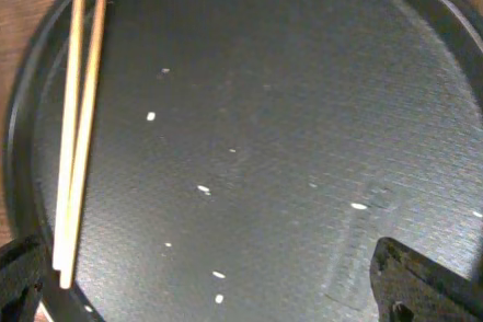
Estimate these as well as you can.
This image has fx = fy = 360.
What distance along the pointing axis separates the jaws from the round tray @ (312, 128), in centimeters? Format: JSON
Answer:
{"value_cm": 13.6}
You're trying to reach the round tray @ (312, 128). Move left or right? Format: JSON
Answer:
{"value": "right"}
